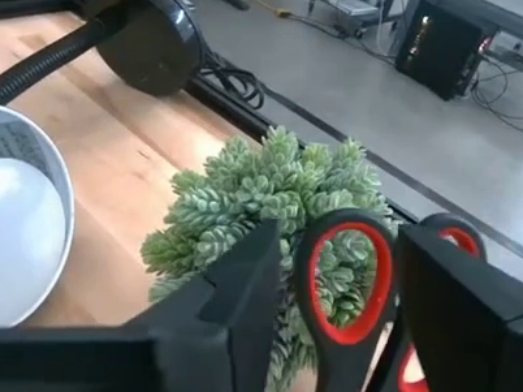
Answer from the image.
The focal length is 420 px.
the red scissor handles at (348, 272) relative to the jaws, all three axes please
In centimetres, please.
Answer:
right: 1.0; down: 6.0; forward: 6.8
